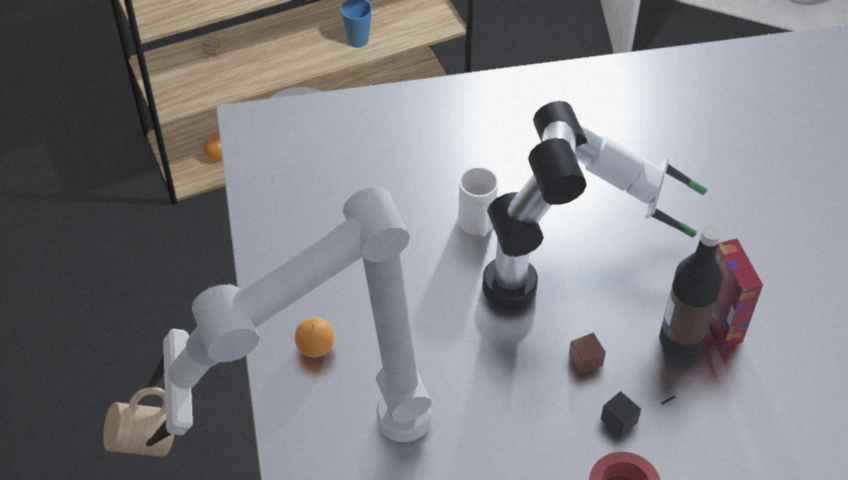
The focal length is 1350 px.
dist the block @ x=620, y=413 to the box @ x=735, y=293?
a) 0.2 metres
b) 0.4 metres
c) 0.1 metres
d) 0.3 metres
d
Between the point at x=341, y=81 and the block @ x=620, y=413, which is further from where the shot was taken?
a) the block @ x=620, y=413
b) the point at x=341, y=81
b
Which of these two is further from the camera: the box @ x=735, y=293, the point at x=841, y=77?
a) the point at x=841, y=77
b) the box @ x=735, y=293
a
Range to the mug @ x=136, y=426?
a) 0.6 metres
b) 1.1 metres
c) 1.9 metres
d) 3.3 metres
c
How far apart, point to point, are the point at x=618, y=407 and the mug @ x=136, y=426?
a) 0.8 metres
b) 0.4 metres
c) 0.2 metres
d) 0.1 metres
a
From where this photo was taken, how far away is the bottle @ x=692, y=297?
a) 1.5 metres
b) 2.2 metres
b
